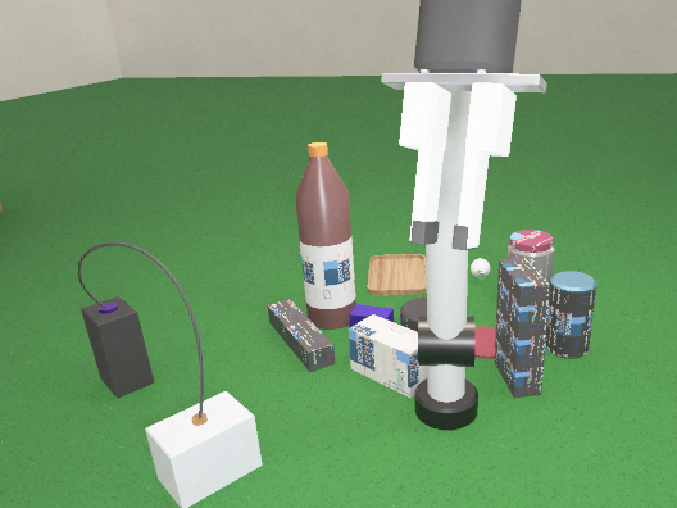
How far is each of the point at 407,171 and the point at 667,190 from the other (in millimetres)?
770

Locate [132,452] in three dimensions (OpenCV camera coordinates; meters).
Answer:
(-0.265, 0.256, 0.788)

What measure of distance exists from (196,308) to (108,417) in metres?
0.33

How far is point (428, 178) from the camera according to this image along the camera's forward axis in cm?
36.4

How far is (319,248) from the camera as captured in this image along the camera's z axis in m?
0.98

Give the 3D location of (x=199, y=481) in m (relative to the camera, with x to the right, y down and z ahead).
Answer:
(-0.158, 0.259, 0.688)

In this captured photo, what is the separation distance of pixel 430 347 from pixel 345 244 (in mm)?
308

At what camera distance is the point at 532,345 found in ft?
2.60

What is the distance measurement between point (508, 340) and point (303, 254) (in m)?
0.37

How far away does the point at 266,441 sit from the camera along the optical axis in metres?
0.78

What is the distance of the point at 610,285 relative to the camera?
1116 mm

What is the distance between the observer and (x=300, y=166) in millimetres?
2107

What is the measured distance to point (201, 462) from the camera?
0.68 metres

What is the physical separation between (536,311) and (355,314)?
0.34 m

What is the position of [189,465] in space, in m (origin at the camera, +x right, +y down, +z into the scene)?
(-0.165, 0.234, 0.673)

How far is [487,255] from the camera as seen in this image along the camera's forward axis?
1.29 meters

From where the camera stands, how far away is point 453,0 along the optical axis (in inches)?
13.18
